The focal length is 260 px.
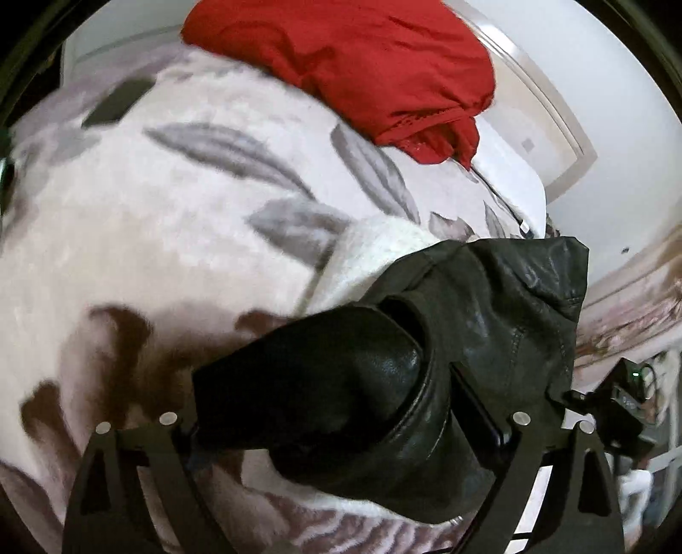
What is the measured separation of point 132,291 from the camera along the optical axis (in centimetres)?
16.6

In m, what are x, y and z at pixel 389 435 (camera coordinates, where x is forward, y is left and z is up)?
(0.072, -0.015, -0.047)

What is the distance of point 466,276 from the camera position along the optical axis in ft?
0.57

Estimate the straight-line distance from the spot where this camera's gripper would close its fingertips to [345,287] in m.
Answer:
0.08

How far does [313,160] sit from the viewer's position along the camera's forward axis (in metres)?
0.32

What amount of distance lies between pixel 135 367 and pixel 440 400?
0.669 feet

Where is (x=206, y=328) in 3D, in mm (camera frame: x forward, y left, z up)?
(191, 110, -33)

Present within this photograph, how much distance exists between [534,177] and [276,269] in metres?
1.13

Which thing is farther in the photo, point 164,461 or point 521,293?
point 521,293

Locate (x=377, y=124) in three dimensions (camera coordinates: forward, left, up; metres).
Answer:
(0.375, -0.063, 0.276)

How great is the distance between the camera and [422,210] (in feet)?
1.27

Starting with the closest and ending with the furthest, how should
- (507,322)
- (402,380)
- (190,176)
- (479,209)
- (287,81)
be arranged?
(402,380)
(507,322)
(190,176)
(287,81)
(479,209)

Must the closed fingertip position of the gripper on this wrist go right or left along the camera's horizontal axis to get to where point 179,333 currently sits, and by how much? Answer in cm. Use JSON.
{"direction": "left", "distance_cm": 12.8}

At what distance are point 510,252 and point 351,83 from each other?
1.165 ft

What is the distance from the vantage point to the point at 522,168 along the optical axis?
0.75m

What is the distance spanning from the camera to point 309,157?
0.32 meters

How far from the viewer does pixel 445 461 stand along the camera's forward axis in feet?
0.31

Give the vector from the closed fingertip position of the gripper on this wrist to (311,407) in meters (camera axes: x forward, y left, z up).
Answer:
(-0.059, 0.008, -0.001)

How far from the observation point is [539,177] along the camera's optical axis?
2.756 ft

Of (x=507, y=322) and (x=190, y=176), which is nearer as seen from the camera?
(x=507, y=322)

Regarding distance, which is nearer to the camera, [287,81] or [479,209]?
[287,81]

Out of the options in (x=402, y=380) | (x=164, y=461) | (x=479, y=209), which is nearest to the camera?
(x=164, y=461)

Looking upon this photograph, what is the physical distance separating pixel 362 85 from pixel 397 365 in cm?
43.1

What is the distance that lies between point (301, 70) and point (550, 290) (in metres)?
0.50

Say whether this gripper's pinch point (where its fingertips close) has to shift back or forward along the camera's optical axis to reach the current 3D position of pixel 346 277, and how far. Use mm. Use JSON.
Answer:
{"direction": "forward", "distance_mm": 75}

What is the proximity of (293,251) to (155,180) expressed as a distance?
173 mm

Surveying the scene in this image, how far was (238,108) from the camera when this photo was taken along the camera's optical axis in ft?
0.95
